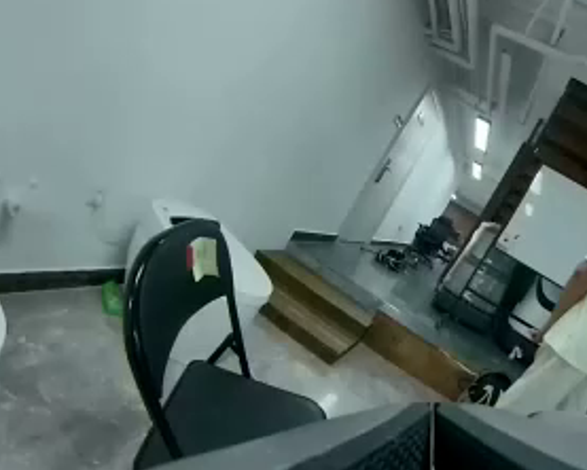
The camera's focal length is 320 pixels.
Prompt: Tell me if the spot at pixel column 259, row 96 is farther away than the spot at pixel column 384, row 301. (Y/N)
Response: N.

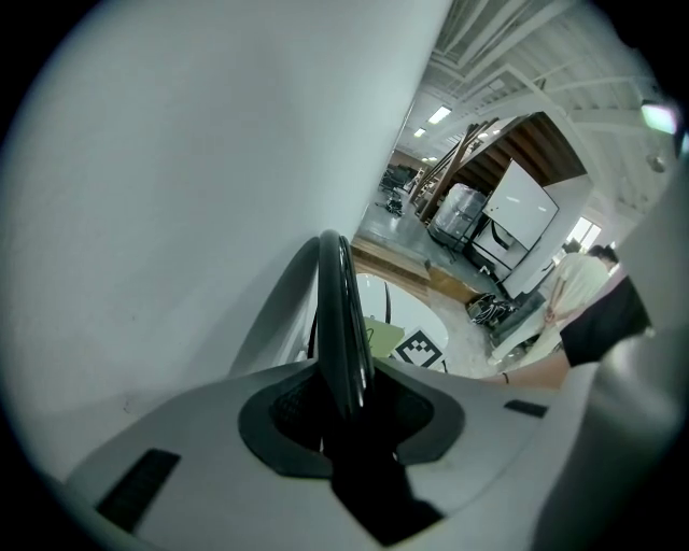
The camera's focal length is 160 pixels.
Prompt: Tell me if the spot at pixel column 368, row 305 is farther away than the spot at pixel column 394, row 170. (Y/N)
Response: N.

